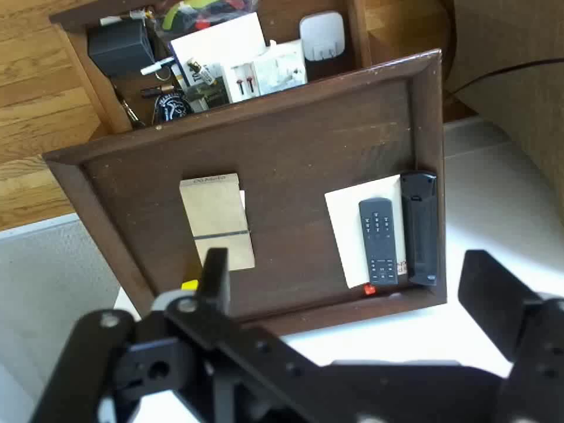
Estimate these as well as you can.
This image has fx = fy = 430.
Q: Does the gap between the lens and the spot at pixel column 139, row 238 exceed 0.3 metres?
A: Yes.
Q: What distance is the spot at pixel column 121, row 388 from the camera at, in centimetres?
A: 10.5 centimetres.
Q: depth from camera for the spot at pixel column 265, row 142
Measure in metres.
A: 0.578 metres.
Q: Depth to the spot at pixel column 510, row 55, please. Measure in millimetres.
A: 768 millimetres.
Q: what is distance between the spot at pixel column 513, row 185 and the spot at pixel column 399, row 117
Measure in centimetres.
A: 51.9 centimetres.
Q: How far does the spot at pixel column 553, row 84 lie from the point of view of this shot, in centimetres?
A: 65.9 centimetres.
